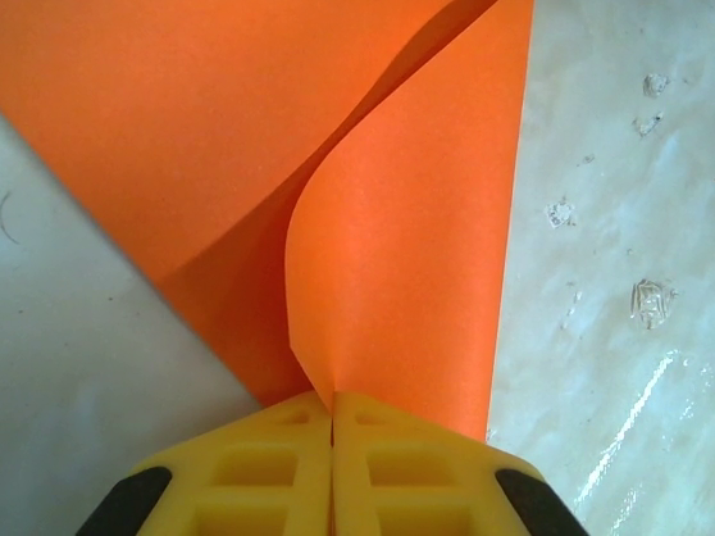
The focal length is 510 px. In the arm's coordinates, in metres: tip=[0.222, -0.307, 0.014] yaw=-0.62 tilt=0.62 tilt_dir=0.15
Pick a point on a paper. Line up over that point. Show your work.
Paper: at (402, 268)
Where the gripper would land: (330, 413)
Gap right in the picture ≈ 0.015 m
Gap up in the picture ≈ 0.028 m
Picture right, in the arm's axes = (cos(yaw), sin(yaw)) = (cos(-0.62), sin(-0.62)) = (0.814, -0.581)
Picture up, in the arm's axes = (-sin(yaw), cos(yaw)) = (0.581, 0.814)
Move = gap right * picture right + gap up * picture up = 0.015 * (0.814, -0.581) + 0.028 * (0.581, 0.814) = (0.028, 0.014) m
Goal = tip + move = (0.222, -0.307) + (0.028, 0.014) = (0.250, -0.293) m
Distance to move = sqrt(0.028^2 + 0.014^2) = 0.031 m
Lined up before the move (within 0.02 m)? 0.031 >= 0.02, so no
